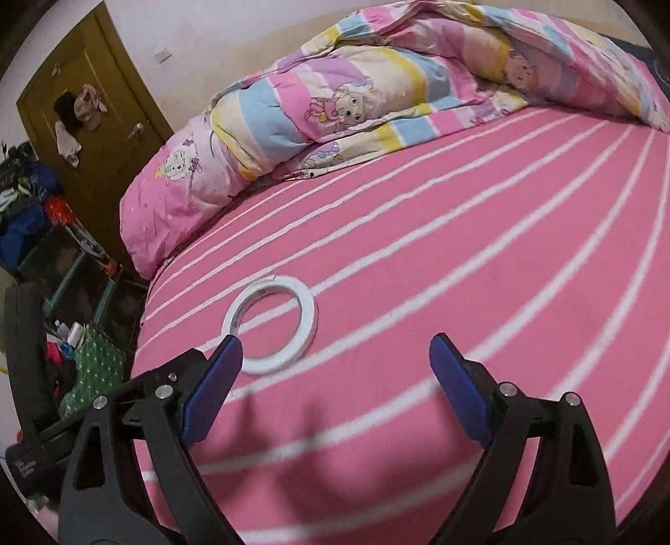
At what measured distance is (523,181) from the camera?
24.0 cm

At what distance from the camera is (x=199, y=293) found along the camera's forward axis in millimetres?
319

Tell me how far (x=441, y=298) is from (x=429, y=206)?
0.124 metres

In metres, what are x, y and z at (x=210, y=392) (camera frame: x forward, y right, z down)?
(0.079, -0.046, 0.045)

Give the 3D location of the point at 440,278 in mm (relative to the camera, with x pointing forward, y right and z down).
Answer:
(204, 87, 7)

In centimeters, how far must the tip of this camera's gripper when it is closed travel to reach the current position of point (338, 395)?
6.8

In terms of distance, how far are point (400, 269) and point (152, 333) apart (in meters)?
0.354

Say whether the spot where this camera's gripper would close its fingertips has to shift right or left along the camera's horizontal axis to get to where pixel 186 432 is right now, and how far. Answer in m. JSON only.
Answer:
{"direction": "left", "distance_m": 0.047}

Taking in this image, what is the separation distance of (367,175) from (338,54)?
0.323 meters

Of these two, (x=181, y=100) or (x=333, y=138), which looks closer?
(x=333, y=138)

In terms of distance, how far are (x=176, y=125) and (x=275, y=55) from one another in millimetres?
696

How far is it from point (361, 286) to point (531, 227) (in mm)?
180

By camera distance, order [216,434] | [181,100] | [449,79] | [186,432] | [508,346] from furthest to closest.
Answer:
[181,100] > [449,79] > [216,434] > [508,346] > [186,432]

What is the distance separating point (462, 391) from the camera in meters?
0.080

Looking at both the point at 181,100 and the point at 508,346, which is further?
the point at 181,100

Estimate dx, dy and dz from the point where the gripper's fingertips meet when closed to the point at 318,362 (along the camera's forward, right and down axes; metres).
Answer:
(0.066, -0.016, 0.036)

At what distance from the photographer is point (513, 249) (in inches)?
7.51

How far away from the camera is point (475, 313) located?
0.563 ft

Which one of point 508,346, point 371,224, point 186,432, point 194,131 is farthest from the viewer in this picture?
point 194,131

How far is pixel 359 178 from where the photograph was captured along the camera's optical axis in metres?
0.366

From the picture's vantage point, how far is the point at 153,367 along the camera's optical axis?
255 millimetres

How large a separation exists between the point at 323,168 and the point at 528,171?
329mm

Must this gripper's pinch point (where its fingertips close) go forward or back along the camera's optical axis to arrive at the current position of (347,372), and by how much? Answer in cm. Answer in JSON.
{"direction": "forward", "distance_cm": 5.1}

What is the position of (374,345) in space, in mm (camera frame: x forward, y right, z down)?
(187, 29, 57)

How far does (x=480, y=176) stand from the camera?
0.273 m

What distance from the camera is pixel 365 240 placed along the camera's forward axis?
269 mm

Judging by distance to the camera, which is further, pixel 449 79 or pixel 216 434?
pixel 449 79
